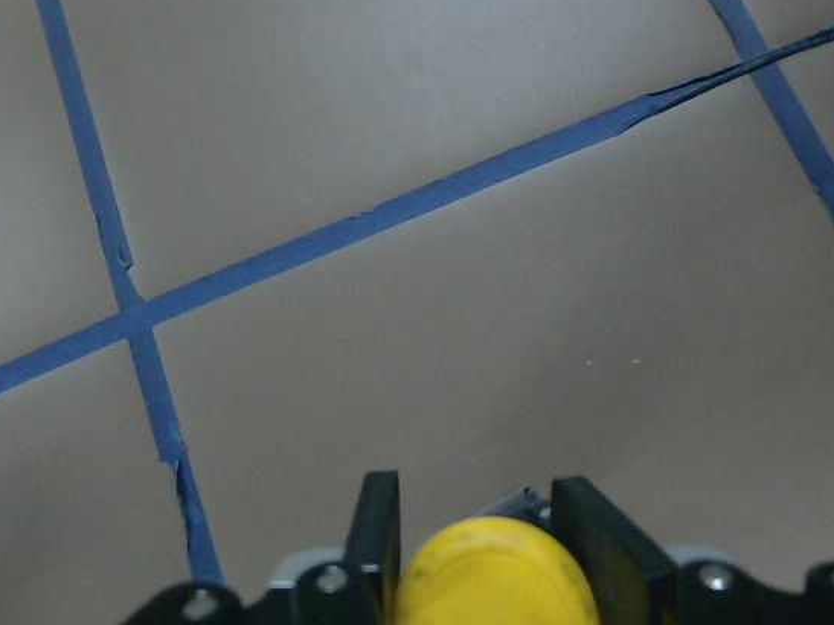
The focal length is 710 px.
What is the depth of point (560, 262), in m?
0.239
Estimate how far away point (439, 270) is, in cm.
24.4
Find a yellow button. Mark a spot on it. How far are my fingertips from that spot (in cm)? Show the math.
Where the fingertips would meet: at (477, 514), depth ~ 16.0 cm
Yellow button: at (491, 570), depth ~ 12.7 cm
Forward = object depth - fingertip depth = 12.7 - 16.0 = -3.3 cm
Right of the fingertips ~ 0.0 cm
Down from the fingertips ~ -0.2 cm
Total distance = sqrt(forward**2 + right**2 + down**2) = sqrt((-3.3)**2 + 0.0**2 + (-0.2)**2) = 3.3 cm
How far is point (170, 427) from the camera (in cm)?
24.6
